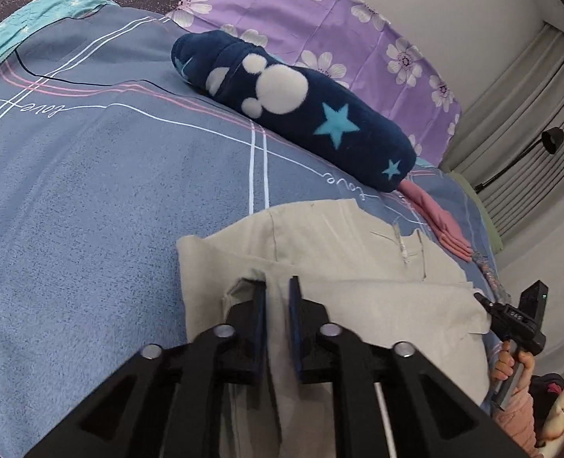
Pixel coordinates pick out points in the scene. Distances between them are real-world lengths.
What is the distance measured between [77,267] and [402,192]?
53.8cm

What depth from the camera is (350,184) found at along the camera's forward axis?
286 millimetres

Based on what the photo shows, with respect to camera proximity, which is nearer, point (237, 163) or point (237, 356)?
point (237, 356)

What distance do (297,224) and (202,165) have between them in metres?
0.084

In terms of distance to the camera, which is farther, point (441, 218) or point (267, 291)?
point (441, 218)

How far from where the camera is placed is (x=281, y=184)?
207 millimetres

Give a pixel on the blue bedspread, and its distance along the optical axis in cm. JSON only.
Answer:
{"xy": [86, 203], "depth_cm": 10.7}

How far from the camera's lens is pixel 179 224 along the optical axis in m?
0.134

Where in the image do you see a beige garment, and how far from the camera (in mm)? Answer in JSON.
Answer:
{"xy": [340, 251], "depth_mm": 179}

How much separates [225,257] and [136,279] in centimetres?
4.8

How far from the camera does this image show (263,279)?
0.116 m

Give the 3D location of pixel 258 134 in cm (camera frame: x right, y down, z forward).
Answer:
(-2.5, -9.9, 24.2)

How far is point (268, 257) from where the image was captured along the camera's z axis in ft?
0.461

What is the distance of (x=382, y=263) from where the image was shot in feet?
0.673

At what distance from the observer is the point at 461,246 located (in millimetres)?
411

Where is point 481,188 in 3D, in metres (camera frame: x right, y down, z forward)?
(1.208, -0.235, 1.078)

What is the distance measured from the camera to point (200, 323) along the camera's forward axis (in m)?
0.101

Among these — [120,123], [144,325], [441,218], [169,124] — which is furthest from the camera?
[441,218]

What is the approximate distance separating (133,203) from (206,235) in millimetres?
50
